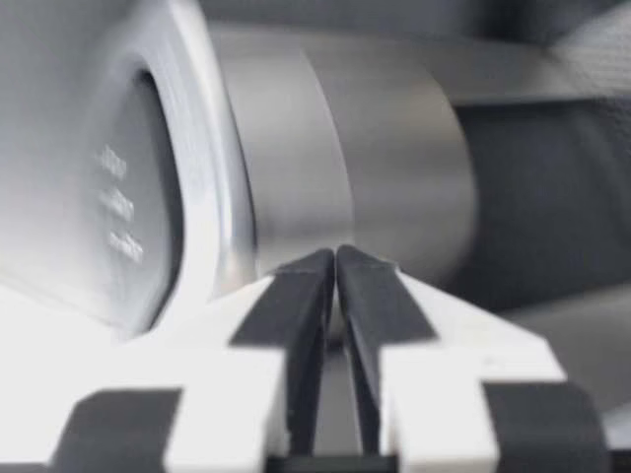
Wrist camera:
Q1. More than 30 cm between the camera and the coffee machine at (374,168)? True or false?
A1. False.

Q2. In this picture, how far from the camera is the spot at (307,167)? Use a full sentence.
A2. The photo places the spot at (307,167) at a depth of 18.0 cm.

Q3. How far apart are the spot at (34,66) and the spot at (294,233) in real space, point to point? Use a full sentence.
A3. The 3D distance between the spot at (34,66) and the spot at (294,233) comes to 26.4 cm.

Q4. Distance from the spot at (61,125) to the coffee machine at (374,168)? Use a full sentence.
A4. From the coffee machine at (374,168) to the spot at (61,125) it is 27.0 cm.

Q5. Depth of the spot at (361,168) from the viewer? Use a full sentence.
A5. The spot at (361,168) sits 18.8 cm from the camera.

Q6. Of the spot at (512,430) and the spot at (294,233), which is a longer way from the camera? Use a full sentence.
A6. In terms of distance to the camera, between the spot at (512,430) and the spot at (294,233) the larger belongs to the spot at (294,233).

